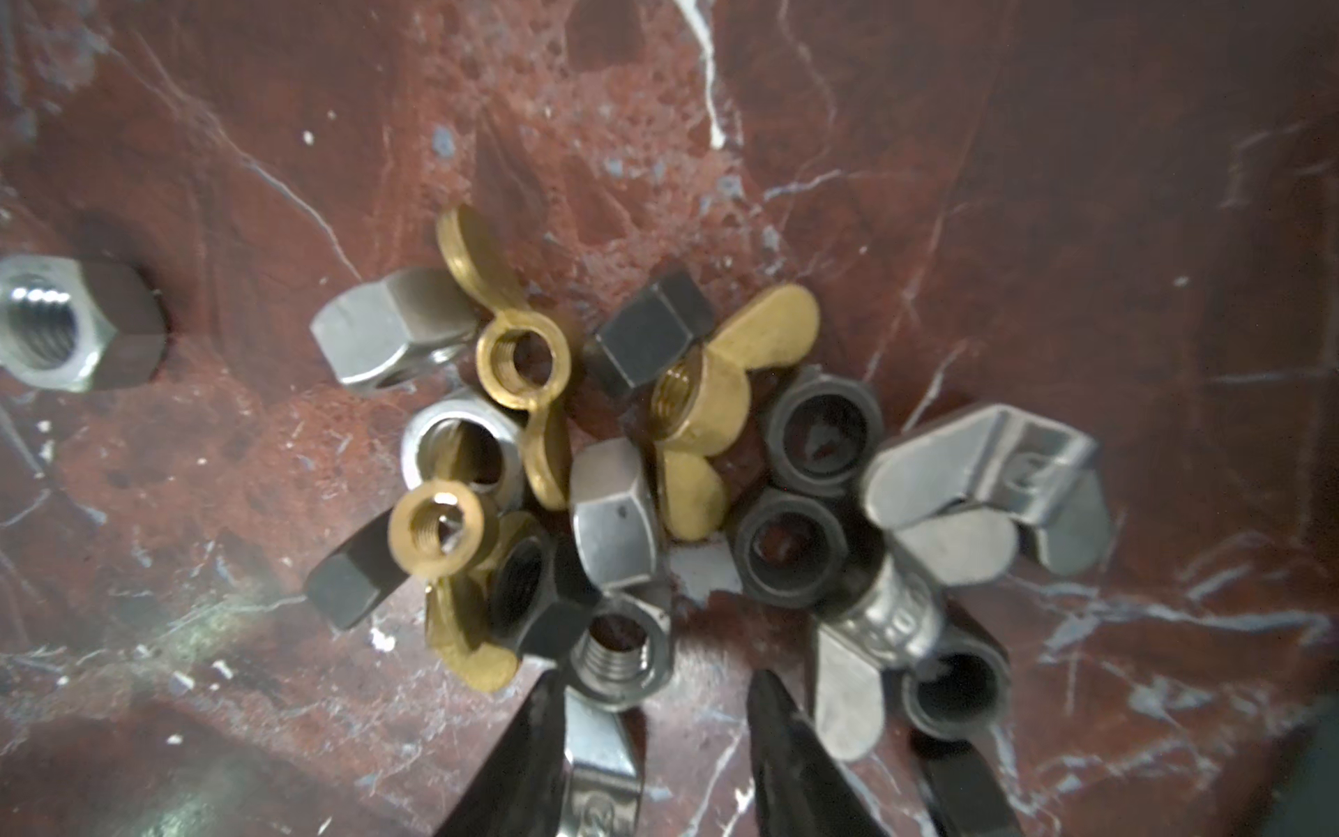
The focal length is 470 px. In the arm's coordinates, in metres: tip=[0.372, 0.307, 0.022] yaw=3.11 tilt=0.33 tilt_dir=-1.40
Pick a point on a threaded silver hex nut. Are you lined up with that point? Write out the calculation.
Threaded silver hex nut: pixel (619, 652)
Spot straight below the gripper: (660, 686)
Error right in the image ≈ -0.009 m
Error up in the image ≈ 0.002 m
Image right, in the arm's axes = (cos(yaw), sin(yaw)) = (cos(3.11), sin(3.11)) = (-1.000, 0.032)
Image up, in the arm's axes = (-sin(yaw), cos(yaw)) = (-0.032, -1.000)
Move = error right × image right + error up × image up = -0.009 × (-1.000, 0.032) + 0.002 × (-0.032, -1.000) = (0.009, -0.002) m
New position = tip + move = (0.372, 0.307) + (0.009, -0.002) = (0.381, 0.305) m
Length of the move = √(0.009² + (-0.002)²) = 0.009 m
Lined up (within 0.02 m)? 0.009 < 0.02, so yes
